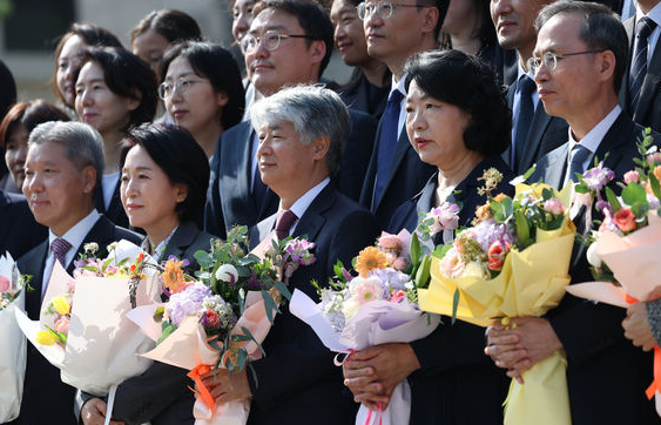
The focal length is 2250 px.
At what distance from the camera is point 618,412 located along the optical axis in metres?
7.48

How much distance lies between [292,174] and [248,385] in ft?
3.85

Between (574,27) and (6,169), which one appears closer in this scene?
(574,27)

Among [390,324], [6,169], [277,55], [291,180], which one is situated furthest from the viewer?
[6,169]

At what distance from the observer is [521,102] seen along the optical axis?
10.3 meters

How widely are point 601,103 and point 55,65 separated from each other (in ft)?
23.8

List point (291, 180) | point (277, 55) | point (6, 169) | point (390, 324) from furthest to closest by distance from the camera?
point (6, 169)
point (277, 55)
point (291, 180)
point (390, 324)

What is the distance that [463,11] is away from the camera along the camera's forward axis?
40.9ft

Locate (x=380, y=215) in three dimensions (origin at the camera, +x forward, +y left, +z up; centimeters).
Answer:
(1015, -23, -1)

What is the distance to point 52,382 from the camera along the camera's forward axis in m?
10.1

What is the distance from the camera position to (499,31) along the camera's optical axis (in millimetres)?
10867

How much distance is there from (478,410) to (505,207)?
103 centimetres

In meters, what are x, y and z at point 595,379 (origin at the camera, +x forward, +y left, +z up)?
(7.55, -0.89, -0.56)

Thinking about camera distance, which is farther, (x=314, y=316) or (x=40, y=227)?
(x=40, y=227)

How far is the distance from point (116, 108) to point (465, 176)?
15.4ft

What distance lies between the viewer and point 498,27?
1090 centimetres

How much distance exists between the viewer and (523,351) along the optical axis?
7582 mm

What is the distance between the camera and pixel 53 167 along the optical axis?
11.2m

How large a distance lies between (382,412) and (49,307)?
5.84 ft

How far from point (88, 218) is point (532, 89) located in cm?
234

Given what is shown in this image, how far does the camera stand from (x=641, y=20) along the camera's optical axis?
32.3 feet

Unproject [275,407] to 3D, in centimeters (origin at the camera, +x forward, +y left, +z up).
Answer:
(887, 22, -77)

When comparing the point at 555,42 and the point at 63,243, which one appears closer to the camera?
the point at 555,42
